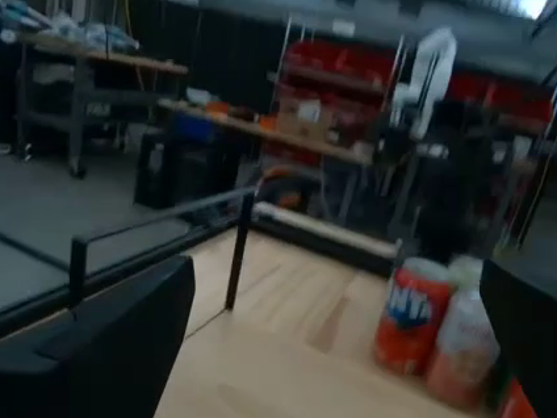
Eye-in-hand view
Looking through the camera, the surface at (x=413, y=36) is about 3.67 meters away.
The distance between the lens and the surface at (x=530, y=196) is 3.53 meters.
Of the surface at (x=125, y=182) and the surface at (x=495, y=137), the lower depth value goes to the surface at (x=495, y=137).
From the viewpoint of this photo, the surface at (x=284, y=61) is 3.81 meters away.
The photo places the surface at (x=246, y=65) at a depth of 4.10 meters.
From the lens, the surface at (x=447, y=280) is about 0.46 meters away.
The surface at (x=530, y=196) and the surface at (x=246, y=65) are 2.84 meters apart.
